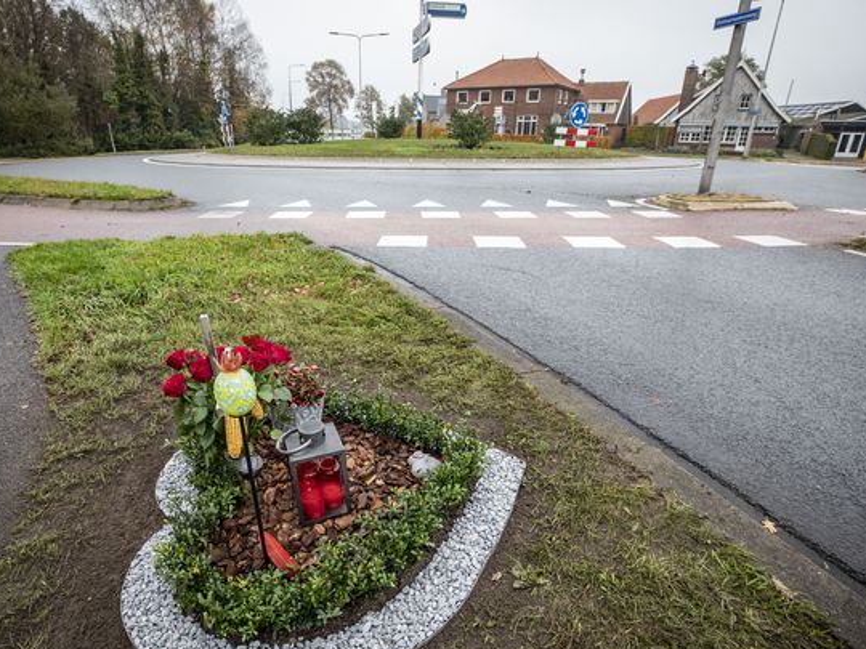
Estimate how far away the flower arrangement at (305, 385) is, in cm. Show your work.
Edge pixels: (305, 364), (305, 406)
True size ≈ 21.9 cm
Size in pixels = 406 - 364 = 42 px
Focal length ≈ 510 px
Distance from the camera = focal length · true size / size in pixels = 510 · 21.9 / 42 = 265.9 cm
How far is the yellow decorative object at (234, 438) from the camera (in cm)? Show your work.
Edge pixels: (231, 416), (236, 459)
True size ≈ 20.0 cm
Size in pixels = √((236 - 231)² + (459 - 416)²) = 43 px
Distance from the camera = focal length · true size / size in pixels = 510 · 20.0 / 43 = 237.2 cm
